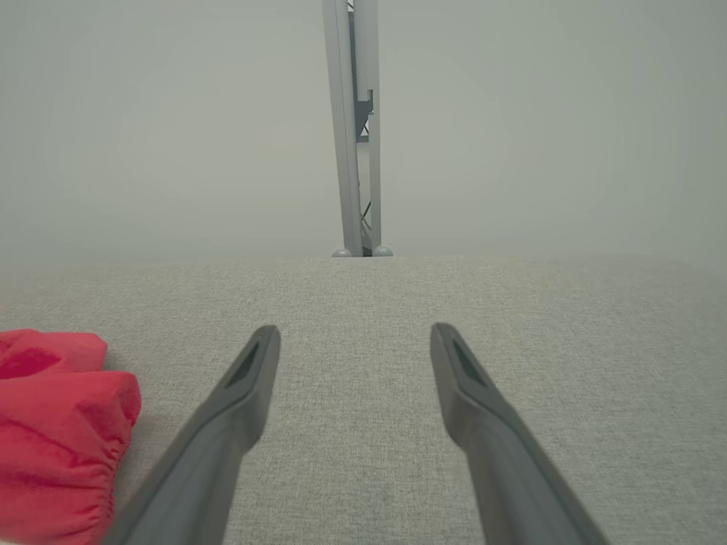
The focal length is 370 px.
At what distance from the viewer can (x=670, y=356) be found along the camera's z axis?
25.3cm

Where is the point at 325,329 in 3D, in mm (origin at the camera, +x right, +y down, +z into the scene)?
(-30, 44, 283)

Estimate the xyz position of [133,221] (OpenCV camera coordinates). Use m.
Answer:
(-0.434, -0.097, 0.695)

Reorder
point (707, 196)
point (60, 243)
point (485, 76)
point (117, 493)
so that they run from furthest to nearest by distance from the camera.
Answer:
point (60, 243), point (707, 196), point (485, 76), point (117, 493)

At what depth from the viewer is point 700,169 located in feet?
2.033

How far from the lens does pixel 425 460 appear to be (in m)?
0.183

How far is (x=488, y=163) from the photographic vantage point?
0.637 metres

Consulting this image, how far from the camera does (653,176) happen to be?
63.1 cm

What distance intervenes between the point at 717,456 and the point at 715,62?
2.040ft

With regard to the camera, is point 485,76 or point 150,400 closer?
point 150,400

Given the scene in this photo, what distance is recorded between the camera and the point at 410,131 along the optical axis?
2.029 ft

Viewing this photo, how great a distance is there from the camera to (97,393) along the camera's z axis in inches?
6.49

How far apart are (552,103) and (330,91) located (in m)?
0.335

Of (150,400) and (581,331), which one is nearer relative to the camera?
(150,400)

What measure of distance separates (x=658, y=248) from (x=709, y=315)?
0.473 metres

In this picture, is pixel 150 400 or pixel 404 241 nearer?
pixel 150 400

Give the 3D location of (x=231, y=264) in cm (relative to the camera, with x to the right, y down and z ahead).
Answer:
(-14.8, -0.9, 41.4)

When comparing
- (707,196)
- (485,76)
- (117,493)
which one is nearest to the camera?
(117,493)

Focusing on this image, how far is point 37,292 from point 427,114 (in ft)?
1.840

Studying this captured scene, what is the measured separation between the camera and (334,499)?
16.7 cm

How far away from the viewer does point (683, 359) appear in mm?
250

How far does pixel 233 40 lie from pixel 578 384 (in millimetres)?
615

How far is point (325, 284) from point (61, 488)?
242 mm
